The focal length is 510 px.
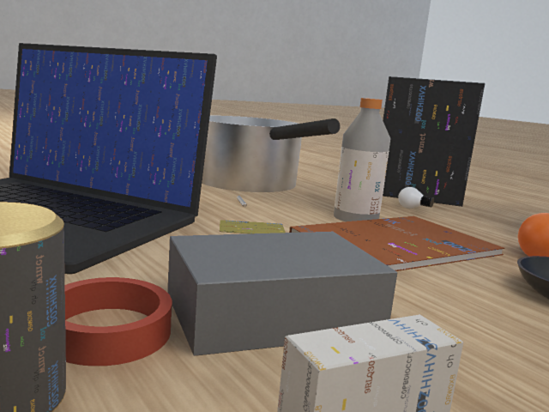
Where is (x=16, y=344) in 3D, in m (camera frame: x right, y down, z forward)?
(-0.127, 0.069, 0.243)

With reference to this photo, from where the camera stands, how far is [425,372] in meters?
0.22

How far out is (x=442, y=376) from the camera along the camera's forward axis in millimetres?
227

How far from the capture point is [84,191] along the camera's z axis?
0.73m

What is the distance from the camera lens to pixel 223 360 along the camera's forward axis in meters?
0.35

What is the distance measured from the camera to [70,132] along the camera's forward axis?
730mm

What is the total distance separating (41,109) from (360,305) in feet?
1.94

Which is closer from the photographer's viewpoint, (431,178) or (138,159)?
(138,159)

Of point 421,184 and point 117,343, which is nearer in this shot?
point 117,343

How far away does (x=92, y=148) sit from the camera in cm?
71.7

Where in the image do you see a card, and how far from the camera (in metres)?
[250,227], 0.670 metres

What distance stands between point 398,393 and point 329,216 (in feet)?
1.81

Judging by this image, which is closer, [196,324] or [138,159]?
[196,324]

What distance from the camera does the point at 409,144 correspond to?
91.5 cm

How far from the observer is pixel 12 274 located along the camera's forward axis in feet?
0.77

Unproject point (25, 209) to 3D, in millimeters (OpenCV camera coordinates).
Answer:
(-139, 2, 275)

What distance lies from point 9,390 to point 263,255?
207 millimetres

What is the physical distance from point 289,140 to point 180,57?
0.947 ft

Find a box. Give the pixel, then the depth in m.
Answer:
(272, 287), 0.359 m
